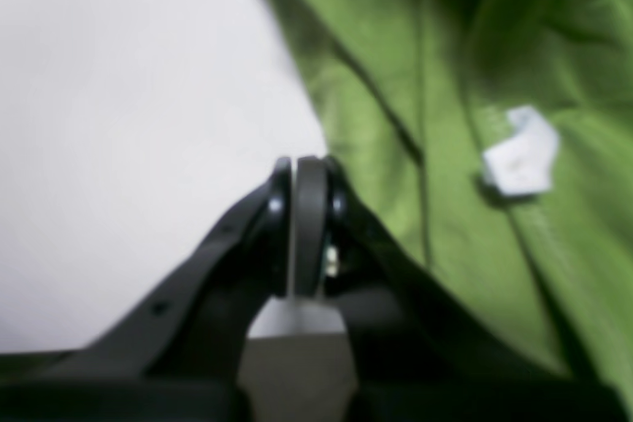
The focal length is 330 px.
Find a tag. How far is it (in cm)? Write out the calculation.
Position in the image: (519, 159)
Edges: (512, 196), (528, 105)
Span in pixels = √((528 − 512)² + (196 − 105)²) = 92 px
Actual span ≈ 3.1 cm
Depth = focal length × actual span ÷ span in pixels = 330 × 3.1 ÷ 92 = 11.1 cm
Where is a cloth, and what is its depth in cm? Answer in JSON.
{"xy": [424, 54], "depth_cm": 11.1}
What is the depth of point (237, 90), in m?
0.112
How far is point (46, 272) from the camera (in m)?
0.153
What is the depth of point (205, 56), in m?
0.110
